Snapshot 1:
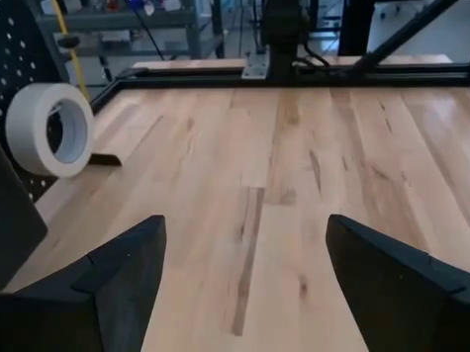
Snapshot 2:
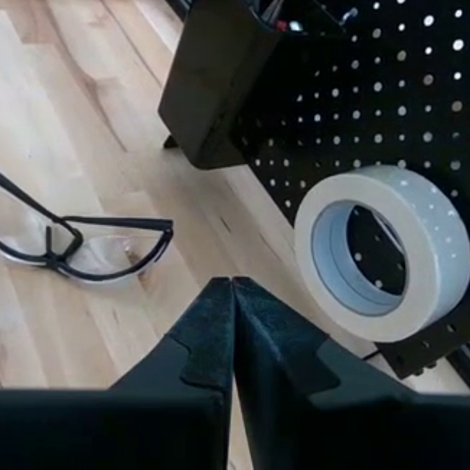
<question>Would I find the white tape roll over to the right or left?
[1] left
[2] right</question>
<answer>2</answer>
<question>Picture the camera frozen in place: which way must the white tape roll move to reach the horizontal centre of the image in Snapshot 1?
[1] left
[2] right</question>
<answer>2</answer>
